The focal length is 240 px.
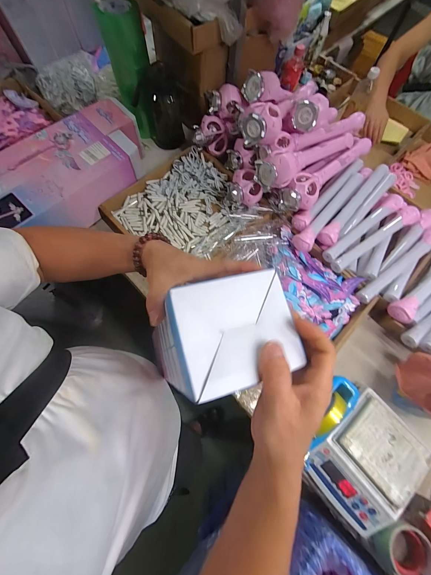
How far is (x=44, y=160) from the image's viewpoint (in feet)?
2.024

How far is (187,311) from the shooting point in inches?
8.25

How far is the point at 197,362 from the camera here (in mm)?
200

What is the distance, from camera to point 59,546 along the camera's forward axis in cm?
16.6

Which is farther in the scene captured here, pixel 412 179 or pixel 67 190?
pixel 412 179

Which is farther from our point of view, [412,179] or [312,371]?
[412,179]

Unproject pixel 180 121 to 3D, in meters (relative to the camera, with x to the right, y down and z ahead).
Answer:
(-0.133, -0.629, 0.881)

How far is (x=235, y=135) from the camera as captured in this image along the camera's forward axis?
0.708 m

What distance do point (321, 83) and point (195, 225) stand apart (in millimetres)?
903

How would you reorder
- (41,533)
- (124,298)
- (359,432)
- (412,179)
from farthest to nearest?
(124,298), (412,179), (359,432), (41,533)

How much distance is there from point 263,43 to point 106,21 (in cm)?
44.7

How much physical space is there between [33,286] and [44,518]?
267 mm

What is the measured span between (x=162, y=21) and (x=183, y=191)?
1.381 ft

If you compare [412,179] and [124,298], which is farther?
[124,298]

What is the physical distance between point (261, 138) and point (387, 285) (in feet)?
1.634

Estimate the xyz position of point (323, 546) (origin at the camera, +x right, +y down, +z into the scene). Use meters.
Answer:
(0.183, 0.437, 0.421)

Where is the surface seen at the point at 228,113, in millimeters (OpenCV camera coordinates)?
(39, -534, 710)

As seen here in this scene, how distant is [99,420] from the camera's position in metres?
0.261

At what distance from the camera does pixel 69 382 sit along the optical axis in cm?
26.3

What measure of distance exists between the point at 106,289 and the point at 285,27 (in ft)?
3.848

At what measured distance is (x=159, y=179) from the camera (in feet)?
2.474

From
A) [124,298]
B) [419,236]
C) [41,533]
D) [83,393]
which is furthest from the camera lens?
[124,298]

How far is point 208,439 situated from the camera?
1.136 m
